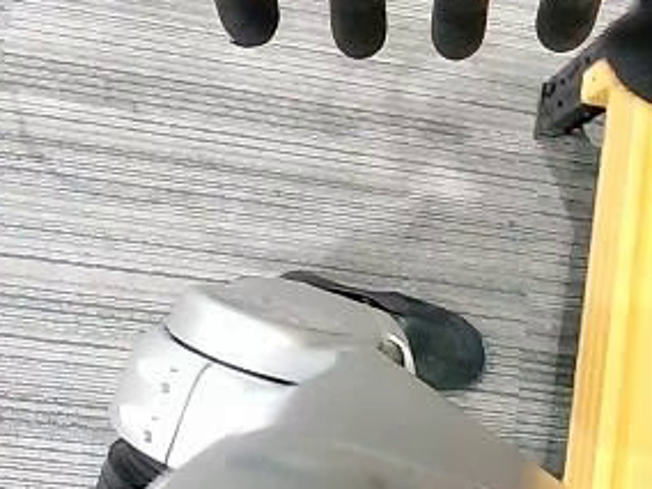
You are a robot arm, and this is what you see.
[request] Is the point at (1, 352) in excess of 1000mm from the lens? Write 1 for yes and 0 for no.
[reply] 0
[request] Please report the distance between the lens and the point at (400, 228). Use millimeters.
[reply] The depth is 562mm.
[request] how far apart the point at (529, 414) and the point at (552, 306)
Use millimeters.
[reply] About 87mm apart.
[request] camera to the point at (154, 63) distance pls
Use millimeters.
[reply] I'd estimate 572mm.
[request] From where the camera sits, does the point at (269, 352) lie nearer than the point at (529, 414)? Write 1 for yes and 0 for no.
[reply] 1
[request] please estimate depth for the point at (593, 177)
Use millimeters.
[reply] Somewhere near 559mm.
